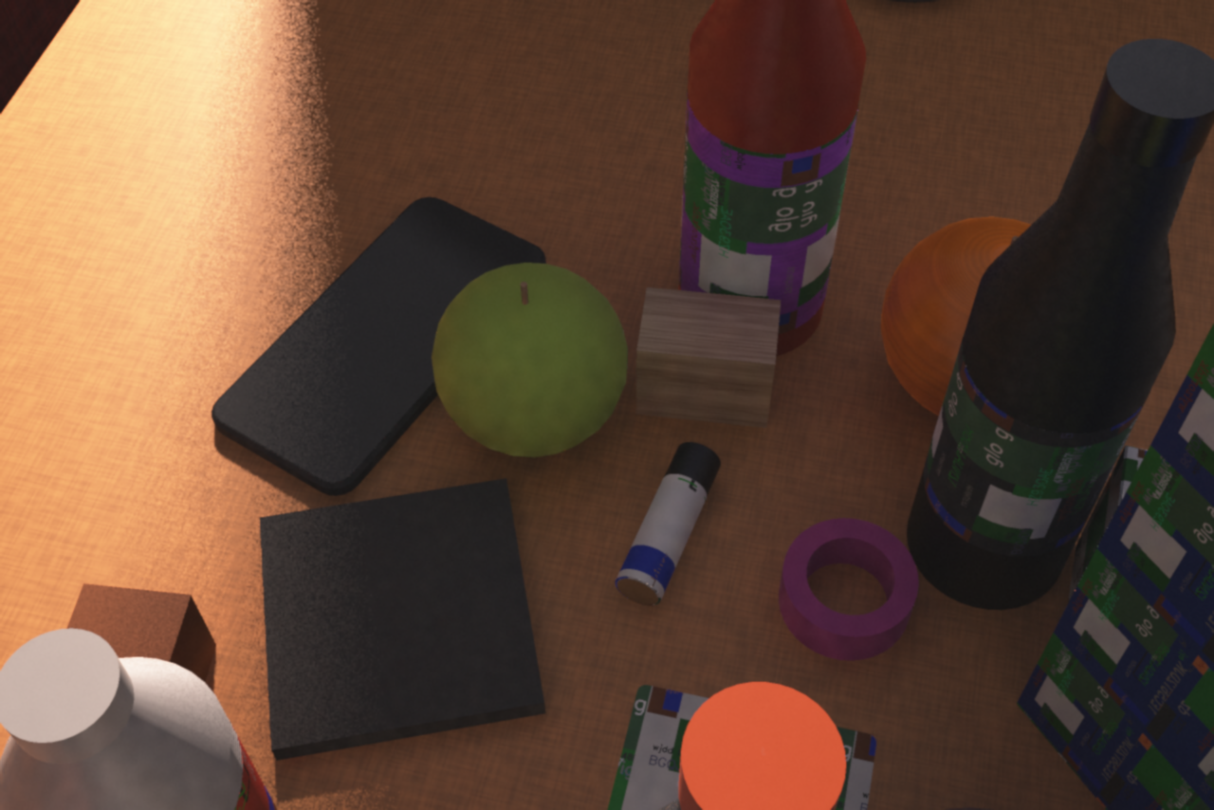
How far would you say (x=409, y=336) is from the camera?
1.998 ft

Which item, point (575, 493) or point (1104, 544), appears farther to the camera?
point (575, 493)

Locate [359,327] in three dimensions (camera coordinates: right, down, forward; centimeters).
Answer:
(-10.4, -3.3, 61.2)

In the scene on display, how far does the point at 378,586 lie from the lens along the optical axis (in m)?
0.538

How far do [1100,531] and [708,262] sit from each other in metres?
0.179

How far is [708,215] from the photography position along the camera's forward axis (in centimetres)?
55.4

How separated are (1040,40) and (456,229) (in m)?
0.313

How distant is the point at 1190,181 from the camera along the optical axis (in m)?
0.668

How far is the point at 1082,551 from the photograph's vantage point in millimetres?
536

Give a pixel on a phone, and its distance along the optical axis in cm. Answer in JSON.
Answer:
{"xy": [364, 349], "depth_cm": 60.5}

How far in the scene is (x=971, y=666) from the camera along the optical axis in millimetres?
527

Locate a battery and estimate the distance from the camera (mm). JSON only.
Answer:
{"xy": [668, 524], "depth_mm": 542}

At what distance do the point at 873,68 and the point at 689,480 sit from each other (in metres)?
0.271

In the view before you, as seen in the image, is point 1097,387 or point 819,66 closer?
point 1097,387

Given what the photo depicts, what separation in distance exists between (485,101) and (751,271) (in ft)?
0.668

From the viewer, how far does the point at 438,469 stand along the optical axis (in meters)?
0.580

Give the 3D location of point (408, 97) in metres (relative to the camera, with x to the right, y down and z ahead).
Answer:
(-0.097, -0.150, 0.707)

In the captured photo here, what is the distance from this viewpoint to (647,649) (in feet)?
1.747

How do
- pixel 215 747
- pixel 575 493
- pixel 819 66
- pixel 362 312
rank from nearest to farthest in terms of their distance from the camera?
pixel 215 747
pixel 819 66
pixel 575 493
pixel 362 312
